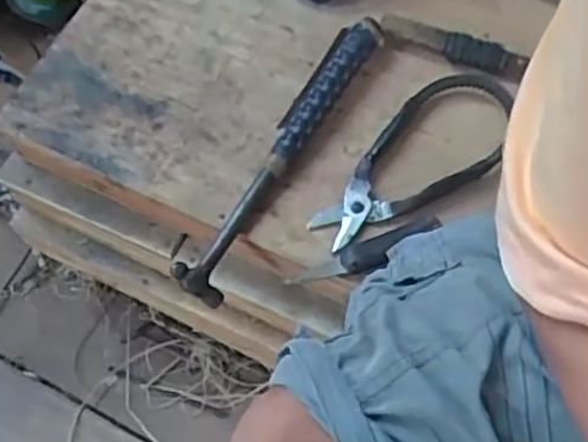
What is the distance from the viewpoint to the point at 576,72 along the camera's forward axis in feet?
0.903

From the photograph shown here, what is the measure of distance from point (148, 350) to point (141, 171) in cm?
33.3

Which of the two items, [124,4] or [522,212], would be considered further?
[124,4]

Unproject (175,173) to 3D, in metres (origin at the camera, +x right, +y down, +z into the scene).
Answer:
(-0.106, -0.042, 0.638)

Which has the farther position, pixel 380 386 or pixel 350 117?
pixel 350 117

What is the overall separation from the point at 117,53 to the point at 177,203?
174 mm

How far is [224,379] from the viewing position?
34.21 inches

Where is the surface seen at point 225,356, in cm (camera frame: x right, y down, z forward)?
(-8.6, 17.0, 88.6)

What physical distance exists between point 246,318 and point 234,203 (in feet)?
0.464

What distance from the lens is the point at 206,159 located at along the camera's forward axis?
64.5 centimetres

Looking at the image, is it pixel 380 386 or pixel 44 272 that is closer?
pixel 380 386

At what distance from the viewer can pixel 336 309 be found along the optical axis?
0.660 metres

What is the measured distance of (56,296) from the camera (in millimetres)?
940

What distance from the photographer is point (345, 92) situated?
66.2 centimetres

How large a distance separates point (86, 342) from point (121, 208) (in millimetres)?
288

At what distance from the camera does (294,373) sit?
18.79 inches

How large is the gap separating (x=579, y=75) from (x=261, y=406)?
1.009 ft

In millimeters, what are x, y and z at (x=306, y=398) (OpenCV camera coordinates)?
(8, 117, 465)

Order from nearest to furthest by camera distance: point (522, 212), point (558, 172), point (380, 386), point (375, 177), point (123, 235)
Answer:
point (558, 172) → point (522, 212) → point (380, 386) → point (375, 177) → point (123, 235)

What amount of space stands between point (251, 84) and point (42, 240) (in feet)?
0.958

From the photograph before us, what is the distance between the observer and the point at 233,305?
70.6 centimetres

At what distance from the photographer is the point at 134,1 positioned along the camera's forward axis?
0.717 m

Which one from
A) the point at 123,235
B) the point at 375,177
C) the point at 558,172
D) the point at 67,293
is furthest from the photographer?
the point at 67,293
